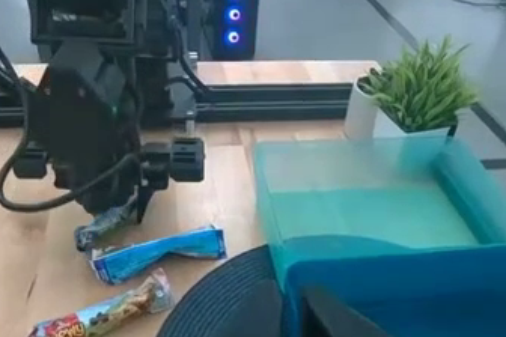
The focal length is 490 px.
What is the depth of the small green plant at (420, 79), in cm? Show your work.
Physical size ≈ 9.6 cm
Endpoints: (413, 51), (433, 128)
Size in pixels = √((433 - 413)² + (128 - 51)²) = 80 px
Distance = focal length × physical size / size in pixels = 490 × 9.6 / 80 = 58.8 cm
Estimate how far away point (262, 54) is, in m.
3.12
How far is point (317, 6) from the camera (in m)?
3.91
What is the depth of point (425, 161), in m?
0.63
